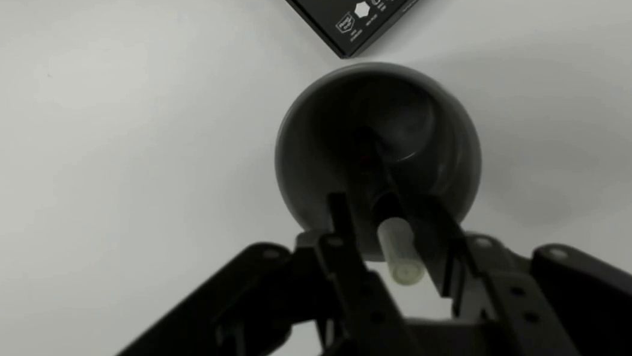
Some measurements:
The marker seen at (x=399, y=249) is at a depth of 15.9 cm.
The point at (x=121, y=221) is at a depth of 38.0 cm.
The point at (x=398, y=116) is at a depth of 28.5 cm.
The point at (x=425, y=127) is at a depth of 28.2 cm.
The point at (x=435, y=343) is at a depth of 9.2 cm.
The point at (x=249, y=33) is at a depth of 30.8 cm.
